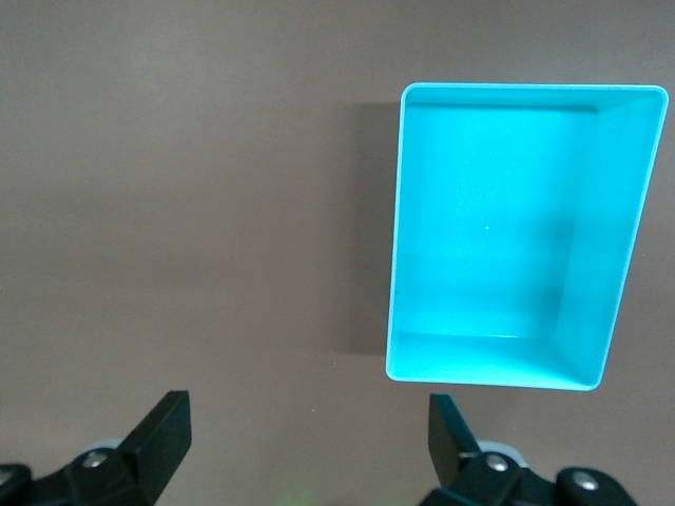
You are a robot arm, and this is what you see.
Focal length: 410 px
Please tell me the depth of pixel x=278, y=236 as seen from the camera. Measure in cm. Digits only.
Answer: 53.6
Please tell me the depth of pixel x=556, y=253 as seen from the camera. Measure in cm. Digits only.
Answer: 51.5
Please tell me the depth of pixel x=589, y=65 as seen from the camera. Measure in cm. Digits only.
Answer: 45.3
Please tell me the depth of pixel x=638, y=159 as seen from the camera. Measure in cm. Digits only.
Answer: 39.6
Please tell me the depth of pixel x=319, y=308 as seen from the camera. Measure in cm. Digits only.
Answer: 56.2
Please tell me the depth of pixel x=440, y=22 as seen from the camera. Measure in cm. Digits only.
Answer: 45.2
